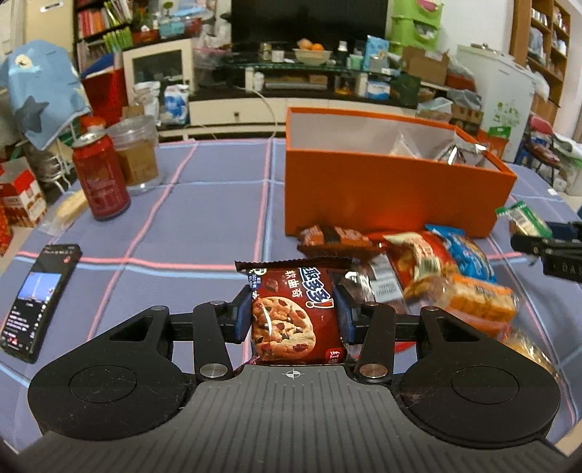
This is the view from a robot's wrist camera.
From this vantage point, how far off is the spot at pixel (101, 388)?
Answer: I'd say 4.5 centimeters.
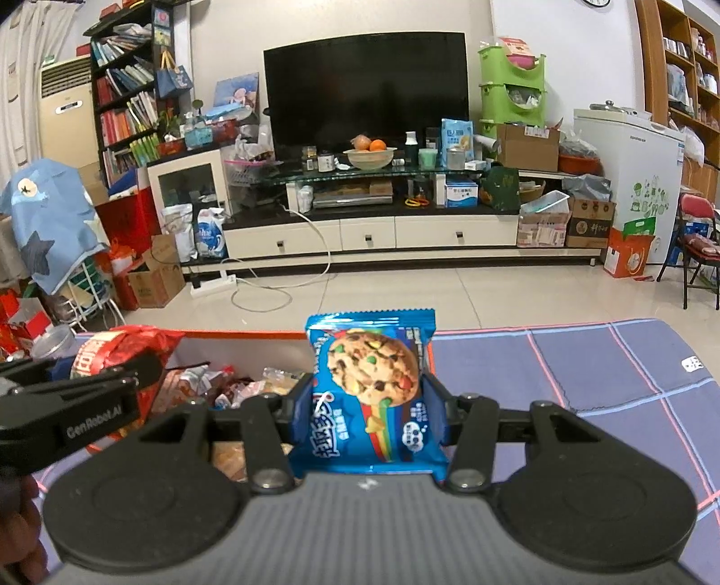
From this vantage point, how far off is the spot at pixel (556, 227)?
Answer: I'd say 140.7 centimeters.
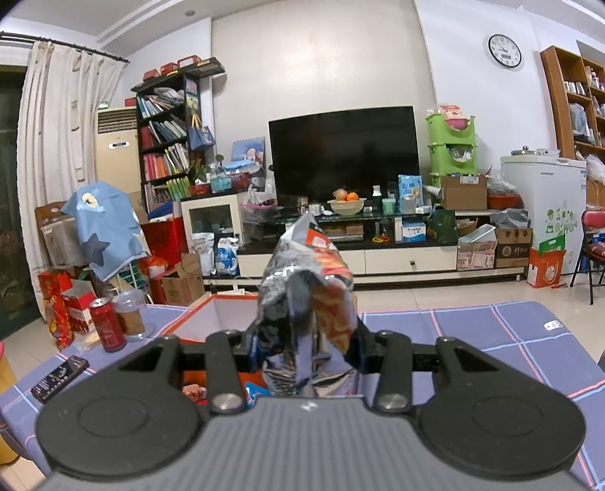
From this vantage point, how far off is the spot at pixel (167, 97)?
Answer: I'd say 193.7 centimeters.
